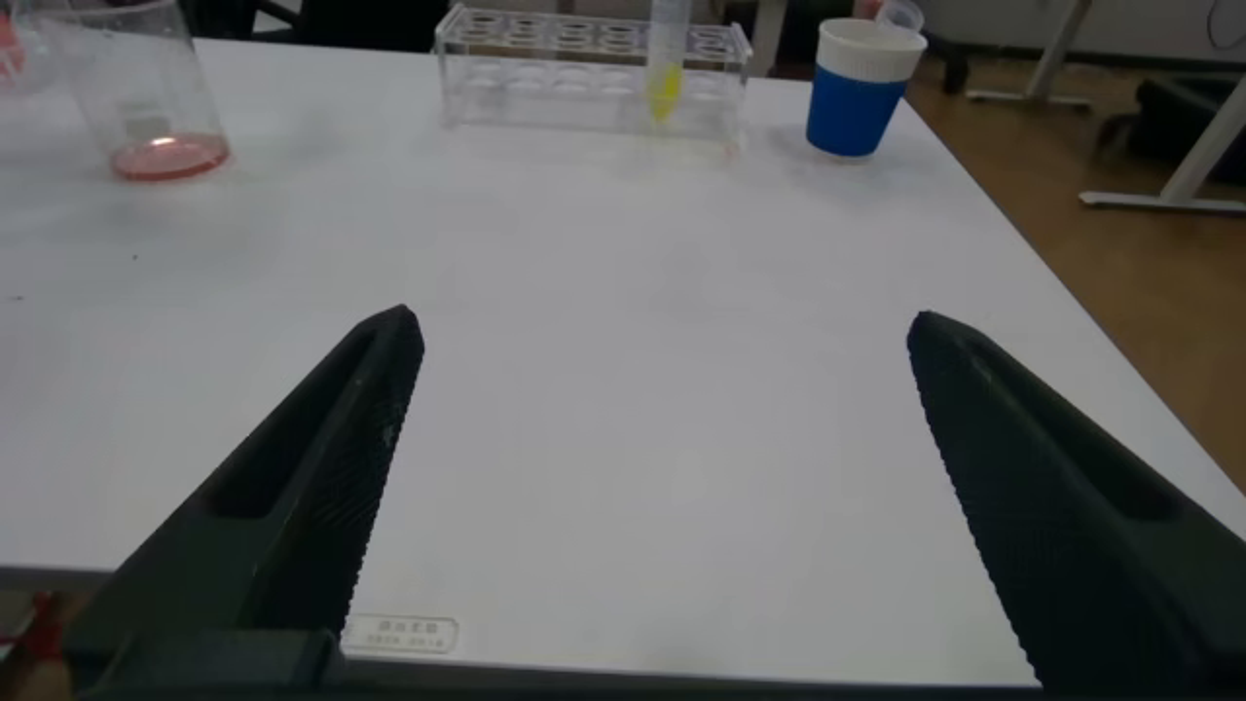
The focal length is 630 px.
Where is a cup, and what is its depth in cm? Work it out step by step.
Position in the image: (867, 49)
Endpoints: (814, 82), (901, 94)
Size in the image = √((901 - 814)² + (94 - 82)²) = 88 px
Real size ≈ 6.5 cm
Depth = focal length × real size / size in the image = 630 × 6.5 / 88 = 46.5 cm
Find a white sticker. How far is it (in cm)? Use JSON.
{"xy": [403, 633], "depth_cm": 21.8}
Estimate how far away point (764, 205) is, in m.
0.453
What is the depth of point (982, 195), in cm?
48.2
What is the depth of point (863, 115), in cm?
48.3
